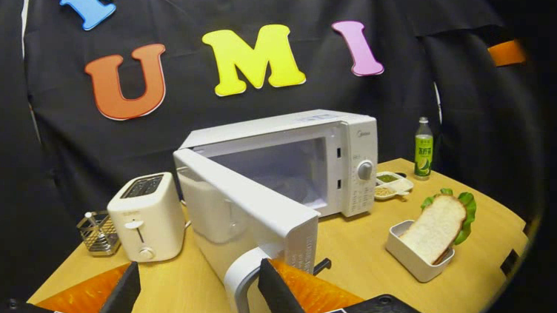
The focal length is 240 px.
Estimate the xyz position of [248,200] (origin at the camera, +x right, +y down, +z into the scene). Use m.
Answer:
(-0.022, 0.038, 0.175)

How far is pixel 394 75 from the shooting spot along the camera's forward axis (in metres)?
0.899

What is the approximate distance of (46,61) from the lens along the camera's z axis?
1.604 ft

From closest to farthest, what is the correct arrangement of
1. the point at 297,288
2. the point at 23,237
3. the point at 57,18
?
the point at 297,288 < the point at 23,237 < the point at 57,18

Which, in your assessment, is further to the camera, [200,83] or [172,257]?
[200,83]

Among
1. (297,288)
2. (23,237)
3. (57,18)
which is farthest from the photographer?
(57,18)

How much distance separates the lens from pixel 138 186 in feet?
1.467

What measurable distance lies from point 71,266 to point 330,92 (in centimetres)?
103.5

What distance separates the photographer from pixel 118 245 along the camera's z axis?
1.398ft

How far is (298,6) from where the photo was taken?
31.83 inches

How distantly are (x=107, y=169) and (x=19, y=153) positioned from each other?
13.51 inches

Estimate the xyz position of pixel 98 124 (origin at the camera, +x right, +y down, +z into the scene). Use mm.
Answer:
(-603, -135, 630)

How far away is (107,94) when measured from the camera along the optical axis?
62.8cm

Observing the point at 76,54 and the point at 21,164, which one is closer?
the point at 21,164

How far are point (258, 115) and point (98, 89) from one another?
589 mm

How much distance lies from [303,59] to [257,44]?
188 millimetres

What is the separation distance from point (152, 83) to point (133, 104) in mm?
105

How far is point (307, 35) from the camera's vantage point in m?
0.848

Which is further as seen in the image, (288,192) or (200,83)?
(200,83)

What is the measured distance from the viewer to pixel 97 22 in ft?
1.825

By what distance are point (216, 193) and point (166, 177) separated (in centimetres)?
34.3

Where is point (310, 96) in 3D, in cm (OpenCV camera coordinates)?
(13.3, -25.5, 88.1)

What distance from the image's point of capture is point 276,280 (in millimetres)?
114
